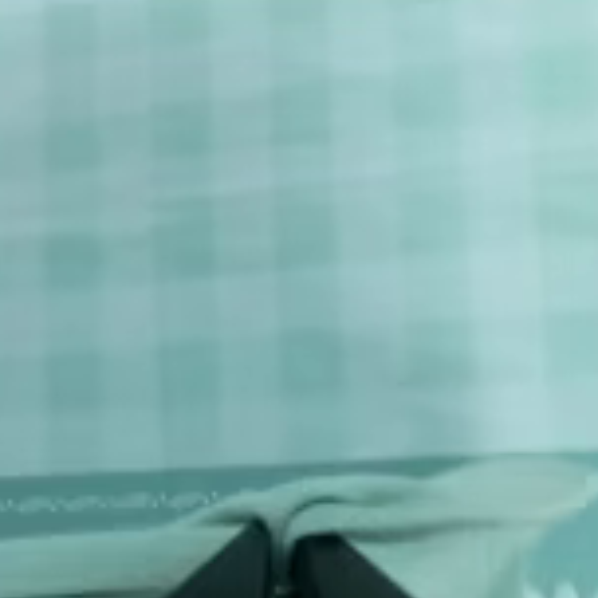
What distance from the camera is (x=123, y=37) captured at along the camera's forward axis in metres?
0.638

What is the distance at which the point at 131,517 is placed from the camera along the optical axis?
56.5 centimetres

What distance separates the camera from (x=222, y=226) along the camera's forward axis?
0.597 m

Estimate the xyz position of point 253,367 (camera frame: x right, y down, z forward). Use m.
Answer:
(-0.029, 0.044, 0.572)

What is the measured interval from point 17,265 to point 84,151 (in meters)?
0.091

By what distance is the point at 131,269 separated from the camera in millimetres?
603

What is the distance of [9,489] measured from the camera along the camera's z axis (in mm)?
587

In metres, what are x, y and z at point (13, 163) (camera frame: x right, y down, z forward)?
(-0.199, -0.095, 0.634)

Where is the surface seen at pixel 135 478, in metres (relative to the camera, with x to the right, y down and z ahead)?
(-0.105, 0.115, 0.570)

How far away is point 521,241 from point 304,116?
16.3cm

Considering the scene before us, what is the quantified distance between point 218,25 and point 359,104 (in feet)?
0.379

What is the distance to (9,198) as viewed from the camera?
629mm

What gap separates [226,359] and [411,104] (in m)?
0.202

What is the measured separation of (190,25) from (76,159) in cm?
12.0

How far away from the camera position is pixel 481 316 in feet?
1.806

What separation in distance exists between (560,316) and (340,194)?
0.516ft

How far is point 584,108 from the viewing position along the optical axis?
56.9 centimetres

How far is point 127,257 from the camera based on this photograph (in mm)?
605
